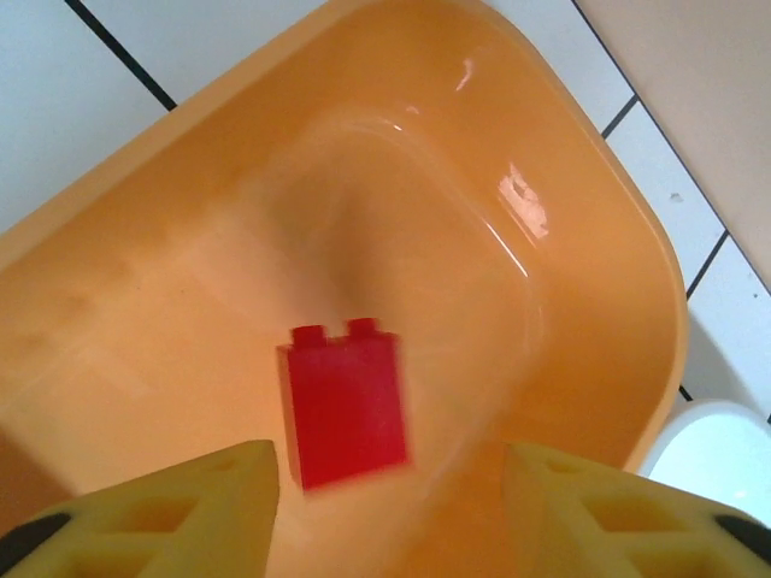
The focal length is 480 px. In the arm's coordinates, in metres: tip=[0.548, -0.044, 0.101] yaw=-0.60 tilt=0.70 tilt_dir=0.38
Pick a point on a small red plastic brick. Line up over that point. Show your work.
Small red plastic brick: pixel (345, 403)
Spot straight below the gripper: (297, 414)
Gap right in the image ≈ 0.016 m
Gap up in the image ≈ 0.003 m
Image right, in the arm's axes = (cos(yaw), sin(yaw)) = (cos(-0.60), sin(-0.60)) = (0.825, -0.565)
Image up, in the arm's axes = (-sin(yaw), cos(yaw)) = (0.565, 0.825)
Move = gap right * image right + gap up * image up = 0.016 * (0.825, -0.565) + 0.003 * (0.565, 0.825) = (0.015, -0.007) m
New position = tip + move = (0.548, -0.044) + (0.015, -0.007) = (0.563, -0.051) m
Length of the move = sqrt(0.015^2 + (-0.007)^2) = 0.017 m
Already lined up (within 0.02 m)? 0.017 < 0.02, so yes
